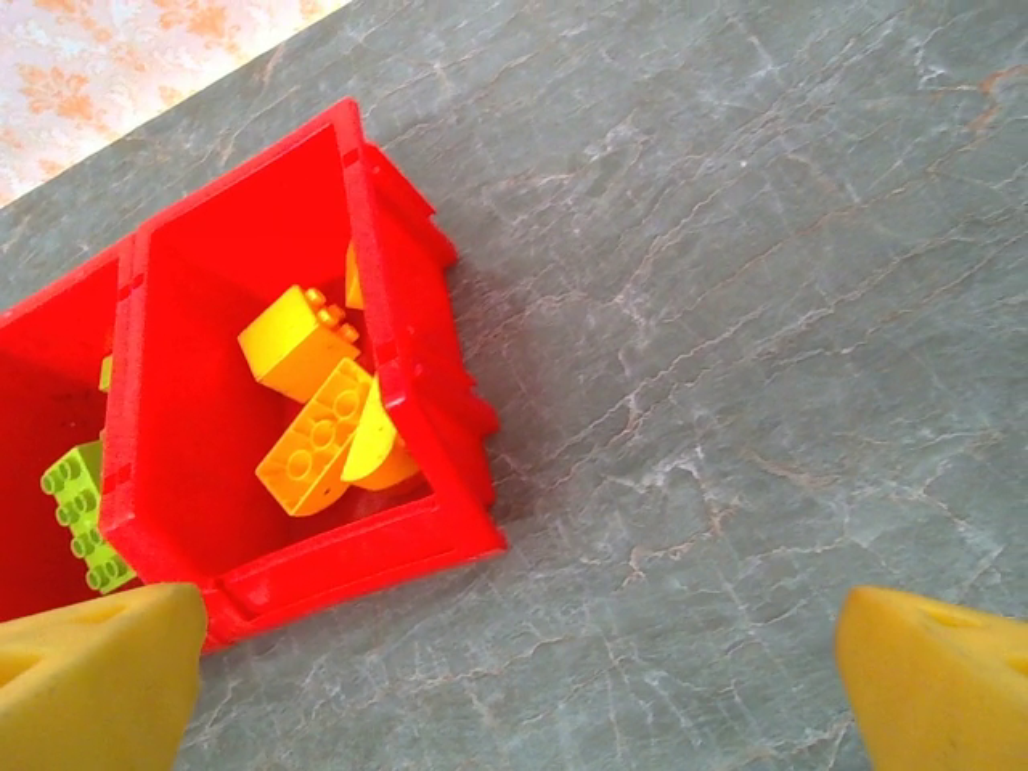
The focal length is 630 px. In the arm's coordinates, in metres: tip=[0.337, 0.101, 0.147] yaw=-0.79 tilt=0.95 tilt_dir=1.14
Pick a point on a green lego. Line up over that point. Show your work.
Green lego: at (69, 481)
Going straight down, the gripper lands at: (699, 635)
Gap right in the image ≈ -0.256 m
Gap up in the image ≈ 0.063 m
Image right, in the arm's axes = (cos(yaw), sin(yaw)) = (cos(-0.79), sin(-0.79)) = (0.704, -0.710)
Image up, in the arm's axes = (-sin(yaw), cos(yaw)) = (0.710, 0.704)
Move = gap right × image right + gap up × image up = -0.256 × (0.704, -0.710) + 0.063 × (0.710, 0.704) = (-0.135, 0.226) m
New position = tip + move = (0.337, 0.101) + (-0.135, 0.226) = (0.202, 0.327) m
Distance to move = √((-0.135)² + 0.226²) = 0.263 m
Lined up before moving (within 0.02 m)? 0.263 ≥ 0.02, so no
